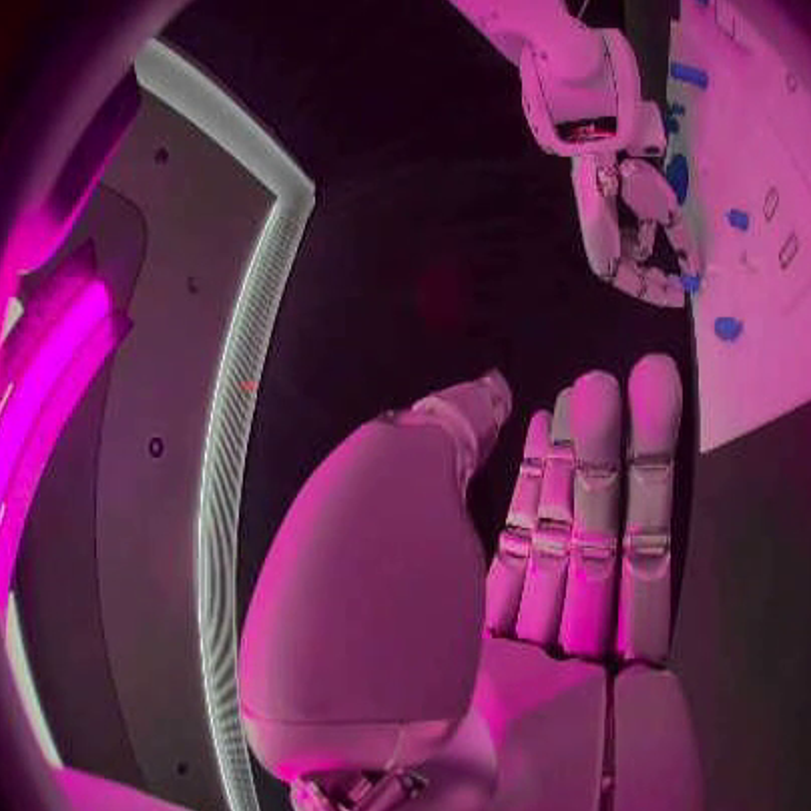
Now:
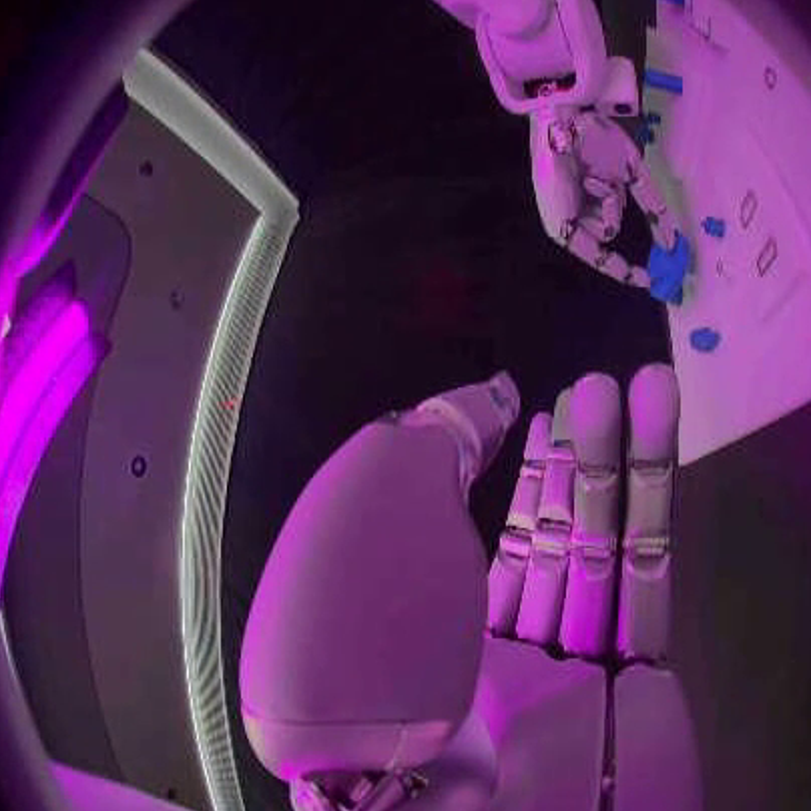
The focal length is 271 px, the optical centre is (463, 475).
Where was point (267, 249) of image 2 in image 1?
[284, 234]
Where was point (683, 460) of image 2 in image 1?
[704, 447]
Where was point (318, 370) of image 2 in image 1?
[336, 353]
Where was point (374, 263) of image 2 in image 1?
[392, 248]
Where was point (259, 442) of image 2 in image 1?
[277, 425]
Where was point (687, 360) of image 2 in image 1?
[710, 347]
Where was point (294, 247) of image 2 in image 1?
[310, 232]
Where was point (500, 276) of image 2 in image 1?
[520, 262]
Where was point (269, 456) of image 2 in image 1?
[287, 439]
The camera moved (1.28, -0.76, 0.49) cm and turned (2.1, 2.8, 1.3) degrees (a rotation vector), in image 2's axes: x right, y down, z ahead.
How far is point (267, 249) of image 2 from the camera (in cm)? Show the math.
Match in image 1: (284, 234)
Lens distortion: too large to triangulate
Depth: about 133.8 cm
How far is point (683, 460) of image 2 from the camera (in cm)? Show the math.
Match in image 1: (704, 447)
Lens distortion: too large to triangulate
Depth: about 25.4 cm
